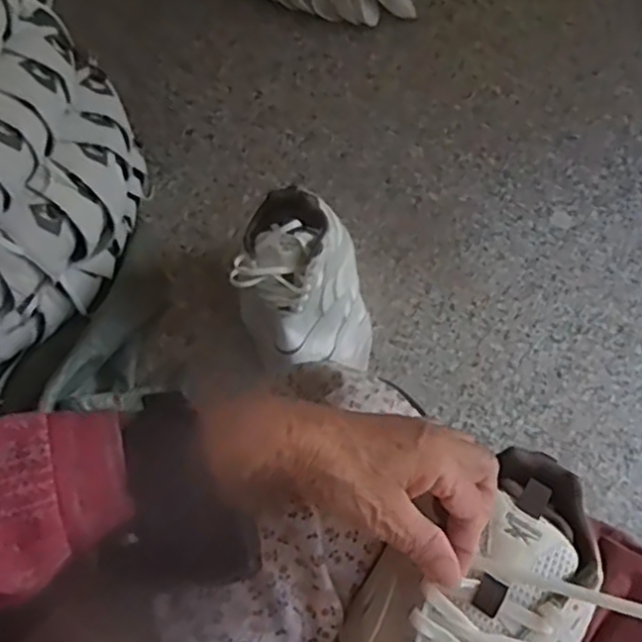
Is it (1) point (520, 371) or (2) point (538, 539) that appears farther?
(1) point (520, 371)

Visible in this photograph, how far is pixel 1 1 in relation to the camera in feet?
2.114

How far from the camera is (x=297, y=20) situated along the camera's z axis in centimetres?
115.7

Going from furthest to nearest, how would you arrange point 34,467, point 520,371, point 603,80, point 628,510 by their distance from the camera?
point 603,80, point 520,371, point 628,510, point 34,467

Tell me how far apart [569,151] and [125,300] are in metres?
0.715

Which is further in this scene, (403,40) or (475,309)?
(403,40)

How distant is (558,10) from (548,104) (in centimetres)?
22.9

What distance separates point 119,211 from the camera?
879 millimetres

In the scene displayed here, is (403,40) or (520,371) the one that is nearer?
(520,371)

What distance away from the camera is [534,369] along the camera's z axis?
34.73 inches

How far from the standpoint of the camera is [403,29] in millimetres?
1142

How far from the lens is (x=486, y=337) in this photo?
90.5 centimetres

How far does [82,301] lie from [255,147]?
0.354 m

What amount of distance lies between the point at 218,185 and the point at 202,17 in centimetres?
36.5

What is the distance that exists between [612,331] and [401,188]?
0.383 meters

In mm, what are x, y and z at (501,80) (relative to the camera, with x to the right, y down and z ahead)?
(312, -416, 1082)

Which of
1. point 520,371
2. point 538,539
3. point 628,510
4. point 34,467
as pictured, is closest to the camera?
point 34,467

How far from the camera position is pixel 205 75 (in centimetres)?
113.1

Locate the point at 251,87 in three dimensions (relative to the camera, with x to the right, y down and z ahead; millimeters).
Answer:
(-116, -396, 1110)

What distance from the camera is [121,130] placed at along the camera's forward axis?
34.87 inches

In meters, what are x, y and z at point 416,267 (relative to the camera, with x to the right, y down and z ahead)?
(0.143, -0.079, 0.960)

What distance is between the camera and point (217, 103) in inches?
43.60

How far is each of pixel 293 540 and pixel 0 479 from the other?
0.565 feet
